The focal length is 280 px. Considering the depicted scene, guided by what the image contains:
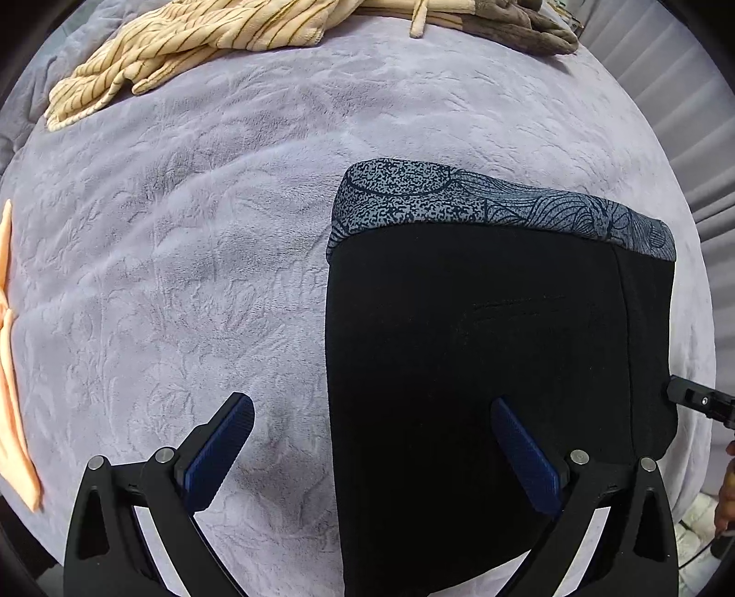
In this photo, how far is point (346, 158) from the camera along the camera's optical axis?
17.2 centimetres

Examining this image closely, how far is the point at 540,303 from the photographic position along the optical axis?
132mm

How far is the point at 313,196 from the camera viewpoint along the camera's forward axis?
0.167 meters

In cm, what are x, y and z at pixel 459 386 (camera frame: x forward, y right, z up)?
(11.8, 4.0, -3.3)

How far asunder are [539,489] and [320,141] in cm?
22.5

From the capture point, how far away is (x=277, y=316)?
15.7 cm

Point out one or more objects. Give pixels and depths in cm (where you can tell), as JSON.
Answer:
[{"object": "lilac bedspread", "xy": [207, 230], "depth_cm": 16.1}, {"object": "striped cream garment", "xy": [184, 40]}, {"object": "black pants", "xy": [482, 366], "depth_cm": 12.1}, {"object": "orange garment", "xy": [7, 383]}]

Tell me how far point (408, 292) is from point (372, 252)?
0.086 feet

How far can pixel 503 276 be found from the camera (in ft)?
0.440

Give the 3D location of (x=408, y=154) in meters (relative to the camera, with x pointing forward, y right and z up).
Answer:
(0.174, 0.028, 0.109)

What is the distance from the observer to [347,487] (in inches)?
4.26

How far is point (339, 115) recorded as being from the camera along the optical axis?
17.8cm

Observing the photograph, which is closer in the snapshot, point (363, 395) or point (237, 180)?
point (363, 395)

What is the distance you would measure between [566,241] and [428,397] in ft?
0.445

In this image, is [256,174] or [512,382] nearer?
[512,382]

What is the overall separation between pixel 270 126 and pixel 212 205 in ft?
0.248

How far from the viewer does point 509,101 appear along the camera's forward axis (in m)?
0.197
